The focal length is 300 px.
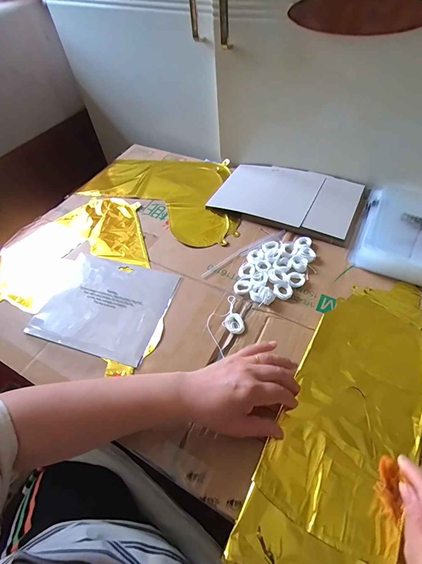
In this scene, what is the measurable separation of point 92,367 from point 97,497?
284 mm

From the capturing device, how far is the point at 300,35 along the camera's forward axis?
620mm

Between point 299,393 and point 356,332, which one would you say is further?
point 356,332

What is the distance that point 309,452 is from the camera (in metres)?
0.342

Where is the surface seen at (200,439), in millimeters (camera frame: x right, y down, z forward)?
(-13, 190, 365)

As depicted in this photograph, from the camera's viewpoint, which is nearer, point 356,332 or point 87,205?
point 356,332

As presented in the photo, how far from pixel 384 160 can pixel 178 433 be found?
869 millimetres

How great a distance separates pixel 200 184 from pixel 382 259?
1.297 feet

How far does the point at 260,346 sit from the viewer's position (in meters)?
0.383

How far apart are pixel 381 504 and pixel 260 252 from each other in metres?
0.363

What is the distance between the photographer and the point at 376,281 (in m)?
0.479

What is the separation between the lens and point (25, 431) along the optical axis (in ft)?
0.946

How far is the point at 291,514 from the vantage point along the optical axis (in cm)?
31.1

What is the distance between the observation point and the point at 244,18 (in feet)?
1.760

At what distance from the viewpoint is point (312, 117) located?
774mm

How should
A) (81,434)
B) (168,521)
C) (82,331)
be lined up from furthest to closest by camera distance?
(168,521)
(82,331)
(81,434)

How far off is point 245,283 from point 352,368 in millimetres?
194

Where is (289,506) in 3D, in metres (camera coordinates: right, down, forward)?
(0.083, 0.235, 0.315)

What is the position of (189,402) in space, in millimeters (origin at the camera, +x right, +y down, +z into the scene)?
(-24, 130, 326)

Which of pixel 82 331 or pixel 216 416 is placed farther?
pixel 82 331

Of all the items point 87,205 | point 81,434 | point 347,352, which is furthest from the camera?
point 87,205

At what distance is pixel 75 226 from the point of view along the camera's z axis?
0.621 meters

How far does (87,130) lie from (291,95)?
2.500ft
